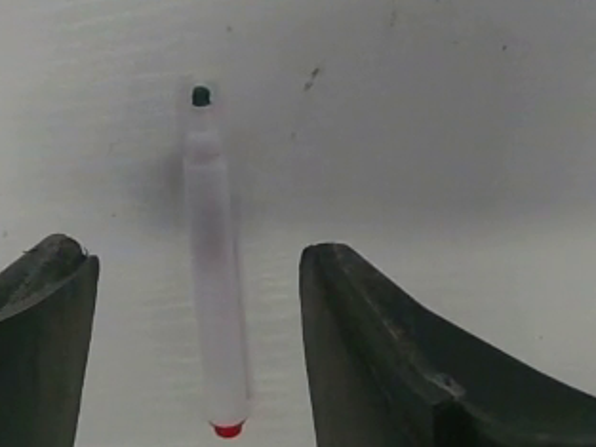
> camera to point (431, 373) distance pls
8.7 cm.
> Is point (56, 187) less than 37 cm out from the lens? Yes or no?
Yes.
> In this picture, how far from the camera is point (65, 390)?
12.6 cm.
> Is point (294, 288) more remote from the camera than point (547, 0)? Yes or no?
Yes.
> the depth at point (524, 385)?
8.5 cm.
> How far apart are point (39, 320) and point (547, 0) in real space, point to point?
10.7 cm.
